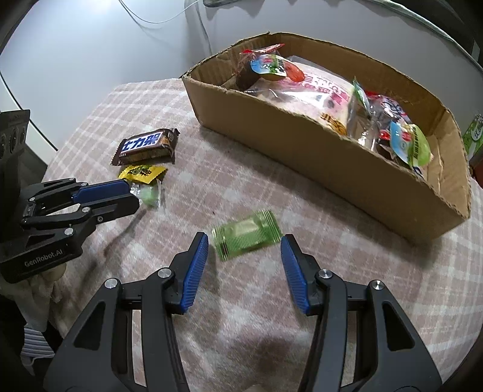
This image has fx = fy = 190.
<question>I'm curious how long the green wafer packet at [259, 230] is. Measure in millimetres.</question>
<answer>Somewhere around 47 mm.</answer>
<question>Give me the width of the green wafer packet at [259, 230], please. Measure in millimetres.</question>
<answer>22 mm, roughly.</answer>
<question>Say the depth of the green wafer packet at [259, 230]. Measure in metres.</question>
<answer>Depth: 0.127 m.</answer>
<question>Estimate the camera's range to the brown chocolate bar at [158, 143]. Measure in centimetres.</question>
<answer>Around 16.3 cm.</answer>
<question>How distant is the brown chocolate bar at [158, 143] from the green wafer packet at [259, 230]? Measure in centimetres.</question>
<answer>Estimated: 12.3 cm.</answer>
